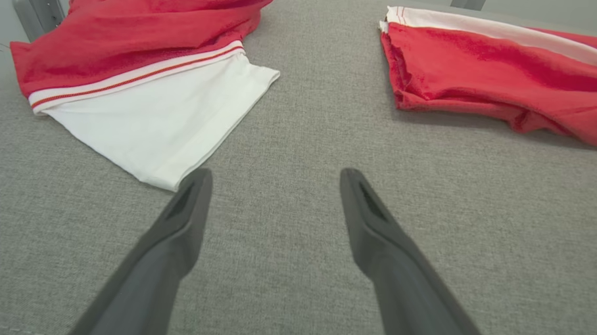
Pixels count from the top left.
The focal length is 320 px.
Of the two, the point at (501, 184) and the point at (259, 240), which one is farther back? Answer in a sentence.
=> Seen from the camera, of the point at (501, 184) and the point at (259, 240) the further one is the point at (501, 184).
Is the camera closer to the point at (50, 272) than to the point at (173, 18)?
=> Yes
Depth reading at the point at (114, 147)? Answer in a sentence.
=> The point at (114, 147) has a depth from the camera of 0.192 meters.
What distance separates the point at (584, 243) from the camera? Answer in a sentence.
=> The point at (584, 243) sits 0.201 meters from the camera.
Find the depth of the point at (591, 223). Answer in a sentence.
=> The depth of the point at (591, 223) is 0.210 meters.
